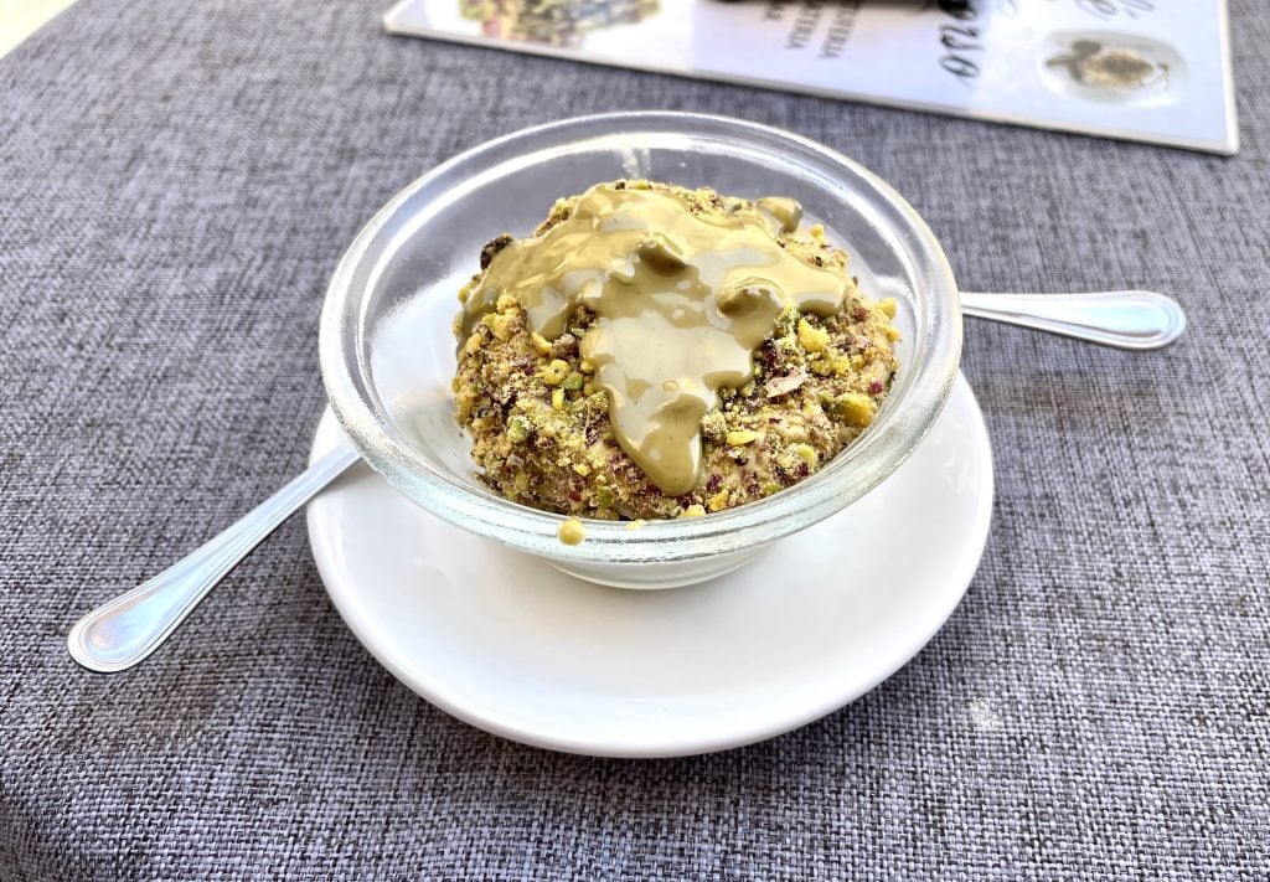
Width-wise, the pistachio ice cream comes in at 8.6 cm.
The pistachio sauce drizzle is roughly 7.0 cm across.
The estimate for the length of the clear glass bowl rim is 12.0 cm.
